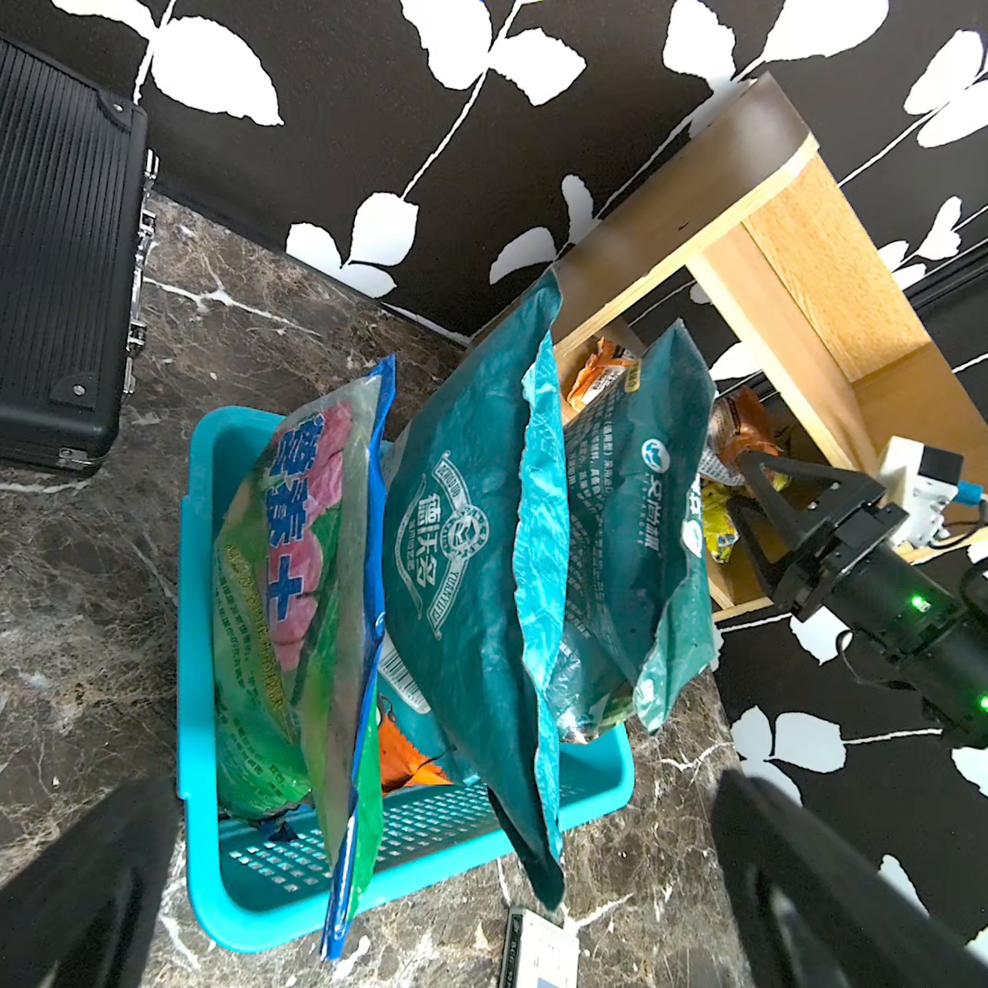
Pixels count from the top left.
The off-center distance of the turquoise basket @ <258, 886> from the gripper centerline is 3.6 inches to the left.
Taken left-right from the claw, the green bag @ <641, 640> is located 3.6 inches to the right.
Counting only the direction the gripper points, the green bag @ <641, 640> is ahead of the jaw tips by 5.7 inches.
To line the gripper up with the turquoise basket in its own frame, it must move 7.7 inches down.
In the pointing direction, the distance still to close between the jaws and the turquoise basket is 3.8 inches.
